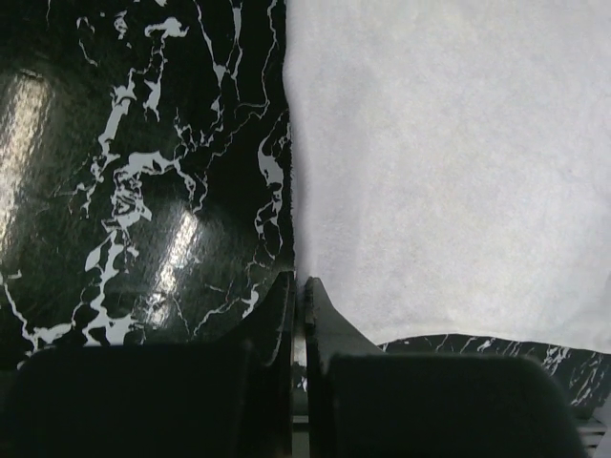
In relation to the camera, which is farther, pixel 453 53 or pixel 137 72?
pixel 453 53

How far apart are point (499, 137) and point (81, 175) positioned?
33.4cm

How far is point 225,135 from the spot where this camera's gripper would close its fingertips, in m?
0.133

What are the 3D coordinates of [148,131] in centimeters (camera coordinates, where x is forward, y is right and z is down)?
(22.0, -9.4, -6.0)

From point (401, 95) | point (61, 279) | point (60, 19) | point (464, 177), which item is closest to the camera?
point (60, 19)

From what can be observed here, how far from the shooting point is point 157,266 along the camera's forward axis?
0.810 ft

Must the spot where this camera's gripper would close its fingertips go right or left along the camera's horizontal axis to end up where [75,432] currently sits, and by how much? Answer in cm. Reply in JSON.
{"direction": "left", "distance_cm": 1.6}

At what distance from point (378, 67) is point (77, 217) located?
221 mm

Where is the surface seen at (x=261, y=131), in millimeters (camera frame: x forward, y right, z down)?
(250, -31, -68)

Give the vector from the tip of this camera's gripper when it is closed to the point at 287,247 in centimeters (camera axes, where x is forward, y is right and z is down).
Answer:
(13.8, -1.3, -0.8)

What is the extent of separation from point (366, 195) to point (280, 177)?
7.3 cm

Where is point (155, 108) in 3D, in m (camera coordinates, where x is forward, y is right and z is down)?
(0.218, -0.089, -0.073)

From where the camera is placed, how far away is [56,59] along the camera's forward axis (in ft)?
0.626

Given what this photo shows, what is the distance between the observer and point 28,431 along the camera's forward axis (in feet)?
0.096

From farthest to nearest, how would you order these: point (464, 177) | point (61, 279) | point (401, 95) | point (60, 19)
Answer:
point (464, 177), point (401, 95), point (61, 279), point (60, 19)

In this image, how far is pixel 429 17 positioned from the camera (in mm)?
268

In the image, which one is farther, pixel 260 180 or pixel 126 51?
pixel 260 180

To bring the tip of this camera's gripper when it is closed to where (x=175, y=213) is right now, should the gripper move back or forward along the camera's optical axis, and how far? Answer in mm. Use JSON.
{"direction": "forward", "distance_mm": 92}

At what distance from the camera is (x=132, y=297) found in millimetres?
246

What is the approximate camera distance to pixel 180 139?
229 millimetres

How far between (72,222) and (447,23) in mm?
293

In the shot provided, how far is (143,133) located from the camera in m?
0.219

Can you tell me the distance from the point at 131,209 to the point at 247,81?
0.356 ft

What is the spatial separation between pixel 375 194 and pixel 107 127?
0.632 ft

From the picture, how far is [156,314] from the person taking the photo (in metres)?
0.257

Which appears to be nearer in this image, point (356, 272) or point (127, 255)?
point (127, 255)

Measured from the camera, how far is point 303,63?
24.3cm
